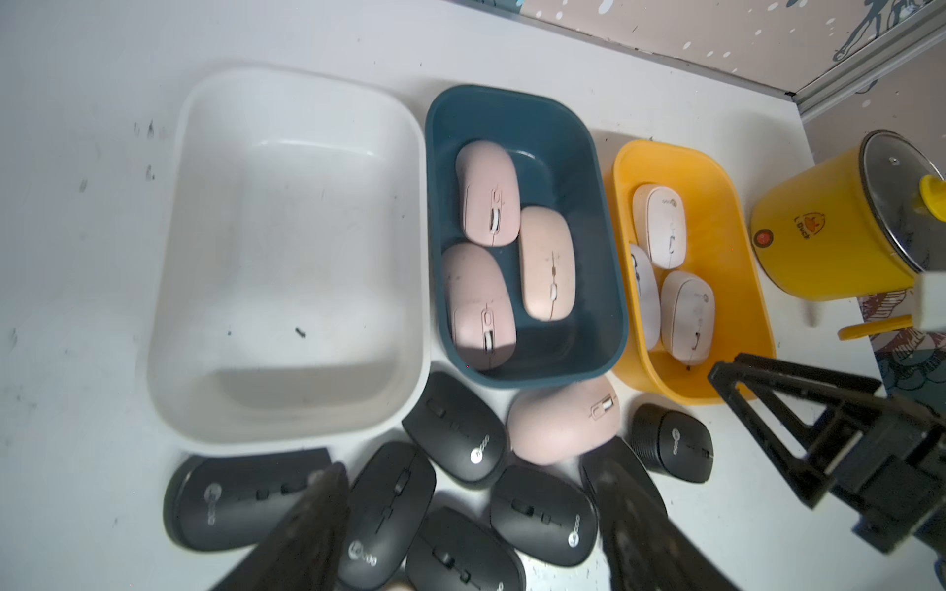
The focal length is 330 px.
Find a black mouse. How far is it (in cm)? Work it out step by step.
Position in the image: (458, 559)
Edge pixels: (409, 549), (511, 549)
Size in pixels = 511 - 409 = 102 px
Actual size ≈ 7.5 cm
Distance from the camera = focal length * actual size / size in pixels = 330 * 7.5 / 102 = 24.3 cm
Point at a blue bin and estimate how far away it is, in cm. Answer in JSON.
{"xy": [569, 349], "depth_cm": 32.4}
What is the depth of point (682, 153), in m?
0.360
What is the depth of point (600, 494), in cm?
9.3
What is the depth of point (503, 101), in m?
0.307
